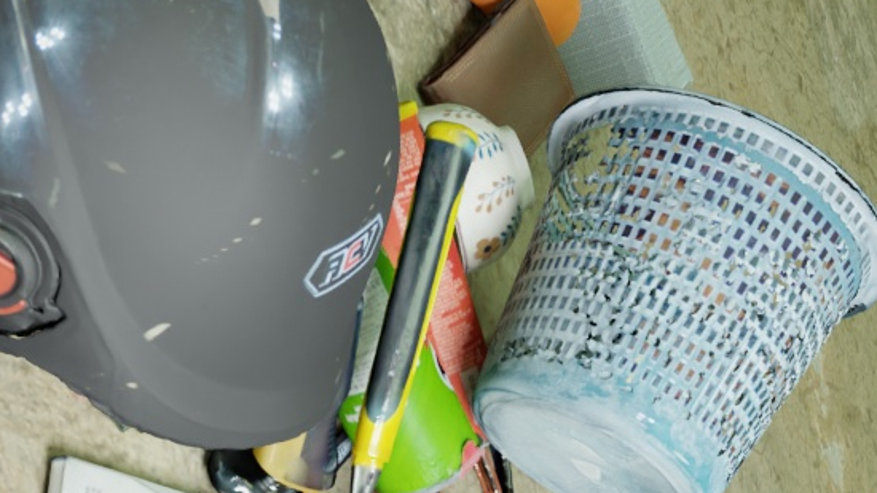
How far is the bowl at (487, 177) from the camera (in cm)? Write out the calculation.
Edges: (437, 104), (487, 262)
Physical size ≈ 10.8 cm
Size in the image = √((487 − 437)² + (262 − 104)²) = 166 px
Focal length ≈ 1460 px
Distance = focal length × physical size ÷ size in the image = 1460 × 10.8 ÷ 166 = 95.0 cm
